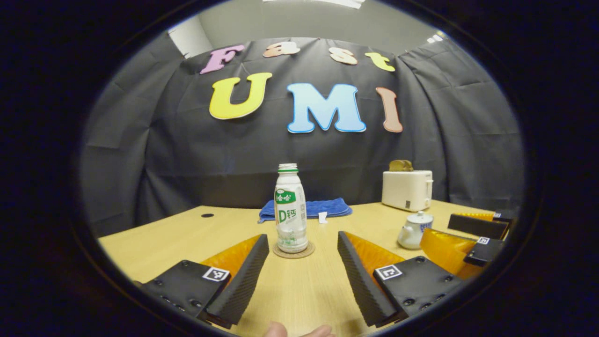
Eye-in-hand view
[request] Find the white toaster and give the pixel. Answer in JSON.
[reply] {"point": [407, 189]}
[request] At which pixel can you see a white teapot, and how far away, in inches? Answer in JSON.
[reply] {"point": [414, 230], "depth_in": 8}
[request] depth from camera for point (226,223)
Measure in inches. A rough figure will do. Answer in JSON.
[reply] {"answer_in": 18}
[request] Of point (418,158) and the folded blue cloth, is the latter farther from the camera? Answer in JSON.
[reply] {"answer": false}
